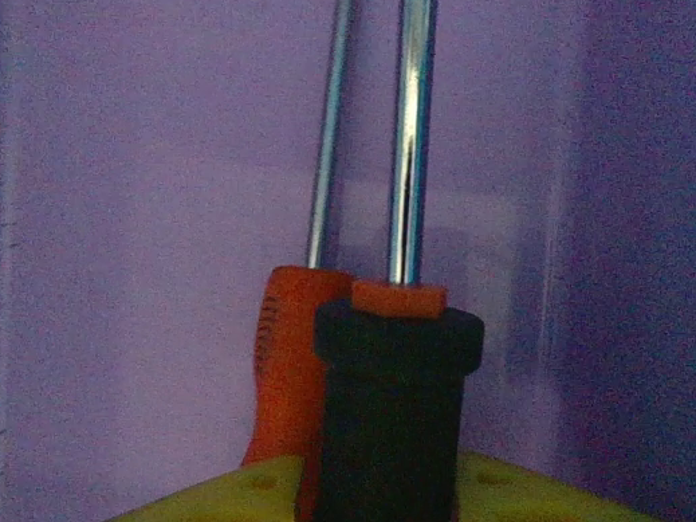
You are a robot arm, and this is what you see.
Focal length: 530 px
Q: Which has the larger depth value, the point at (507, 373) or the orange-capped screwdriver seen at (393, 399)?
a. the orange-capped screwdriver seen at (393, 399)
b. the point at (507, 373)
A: b
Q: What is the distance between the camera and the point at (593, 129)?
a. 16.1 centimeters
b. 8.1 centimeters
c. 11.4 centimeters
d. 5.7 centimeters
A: c
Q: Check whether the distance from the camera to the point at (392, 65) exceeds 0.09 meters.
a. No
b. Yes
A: b
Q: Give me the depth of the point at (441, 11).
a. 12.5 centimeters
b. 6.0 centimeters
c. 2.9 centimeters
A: a
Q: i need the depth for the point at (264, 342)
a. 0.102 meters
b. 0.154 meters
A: a
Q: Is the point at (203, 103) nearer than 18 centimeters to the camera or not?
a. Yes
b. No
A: a
